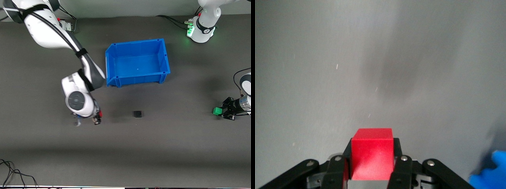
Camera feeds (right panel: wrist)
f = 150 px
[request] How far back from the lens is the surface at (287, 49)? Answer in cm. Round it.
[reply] 22 cm
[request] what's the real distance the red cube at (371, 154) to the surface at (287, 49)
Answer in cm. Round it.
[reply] 20 cm
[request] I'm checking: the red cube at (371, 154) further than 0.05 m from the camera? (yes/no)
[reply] Yes
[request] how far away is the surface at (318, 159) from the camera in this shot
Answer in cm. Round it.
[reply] 25 cm
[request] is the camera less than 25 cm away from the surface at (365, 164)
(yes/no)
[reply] Yes
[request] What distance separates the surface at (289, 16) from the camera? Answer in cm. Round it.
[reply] 22 cm
